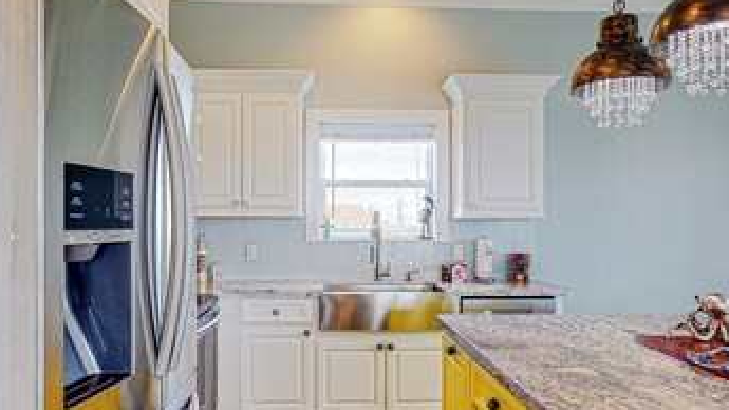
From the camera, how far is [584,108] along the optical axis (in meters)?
4.27

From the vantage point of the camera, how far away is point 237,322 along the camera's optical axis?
3.46 m

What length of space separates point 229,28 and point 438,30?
4.82 ft

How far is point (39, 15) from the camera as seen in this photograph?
100cm

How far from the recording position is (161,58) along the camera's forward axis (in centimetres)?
149

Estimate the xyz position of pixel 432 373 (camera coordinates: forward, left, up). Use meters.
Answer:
(3.53, -0.41, -1.01)

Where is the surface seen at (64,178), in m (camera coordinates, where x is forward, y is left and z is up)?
(1.06, 0.54, 0.05)

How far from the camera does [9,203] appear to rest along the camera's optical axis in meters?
0.97

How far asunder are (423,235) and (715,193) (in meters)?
2.15

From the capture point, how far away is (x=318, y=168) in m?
4.10

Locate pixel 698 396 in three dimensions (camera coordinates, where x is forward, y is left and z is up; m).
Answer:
(1.30, -0.74, -0.42)

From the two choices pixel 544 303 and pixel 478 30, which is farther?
pixel 478 30

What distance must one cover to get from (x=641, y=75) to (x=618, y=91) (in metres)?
0.17

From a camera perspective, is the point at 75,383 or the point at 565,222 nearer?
the point at 75,383

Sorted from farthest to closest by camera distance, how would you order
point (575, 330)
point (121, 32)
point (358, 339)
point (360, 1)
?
point (360, 1) → point (358, 339) → point (575, 330) → point (121, 32)

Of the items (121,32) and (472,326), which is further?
(472,326)

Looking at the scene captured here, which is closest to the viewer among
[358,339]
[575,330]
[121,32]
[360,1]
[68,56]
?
[68,56]

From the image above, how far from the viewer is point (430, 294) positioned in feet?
11.5

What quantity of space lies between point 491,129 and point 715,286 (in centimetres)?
208

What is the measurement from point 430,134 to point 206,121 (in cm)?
155

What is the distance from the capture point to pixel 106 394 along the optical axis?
118cm

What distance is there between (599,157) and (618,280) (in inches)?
35.2

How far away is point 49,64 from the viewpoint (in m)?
1.02
